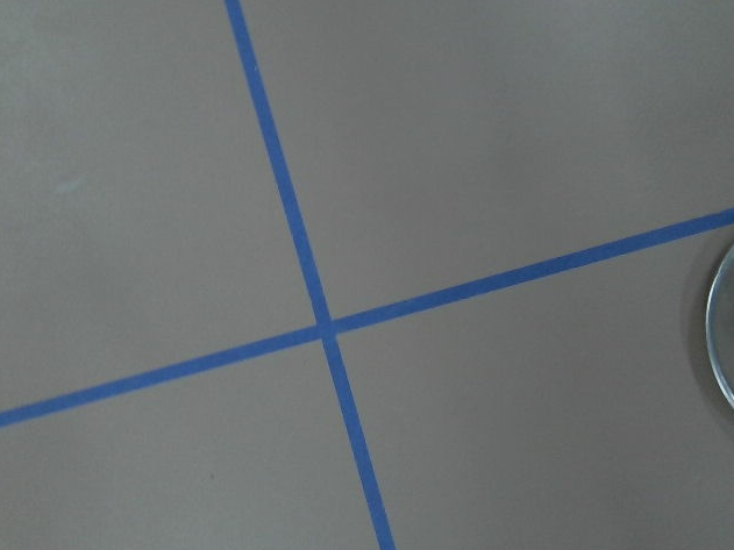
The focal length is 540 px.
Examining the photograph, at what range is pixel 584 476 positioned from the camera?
36.2 centimetres

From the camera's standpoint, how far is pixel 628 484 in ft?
1.18

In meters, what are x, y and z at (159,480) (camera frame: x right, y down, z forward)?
(-0.142, 0.141, 0.369)

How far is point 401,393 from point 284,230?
0.14 meters

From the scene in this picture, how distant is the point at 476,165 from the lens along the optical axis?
1.218 ft

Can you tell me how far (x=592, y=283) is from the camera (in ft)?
1.19

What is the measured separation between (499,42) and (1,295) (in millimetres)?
390

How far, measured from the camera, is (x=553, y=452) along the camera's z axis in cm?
36.3

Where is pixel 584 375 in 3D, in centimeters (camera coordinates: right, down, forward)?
(14.6, 6.7, 36.3)

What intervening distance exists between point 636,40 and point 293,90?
238mm

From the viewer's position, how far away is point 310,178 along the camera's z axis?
37.4 cm

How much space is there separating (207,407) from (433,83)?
0.27 metres

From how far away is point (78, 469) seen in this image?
14.58 inches

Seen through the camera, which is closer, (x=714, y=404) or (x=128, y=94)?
(x=714, y=404)

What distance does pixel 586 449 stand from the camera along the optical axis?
36.2 centimetres

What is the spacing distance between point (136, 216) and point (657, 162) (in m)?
0.36

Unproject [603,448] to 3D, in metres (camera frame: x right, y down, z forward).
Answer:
(0.159, 0.117, 0.362)

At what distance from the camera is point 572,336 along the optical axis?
1.188 feet

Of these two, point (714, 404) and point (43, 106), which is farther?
point (43, 106)

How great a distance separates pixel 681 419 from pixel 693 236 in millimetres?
122
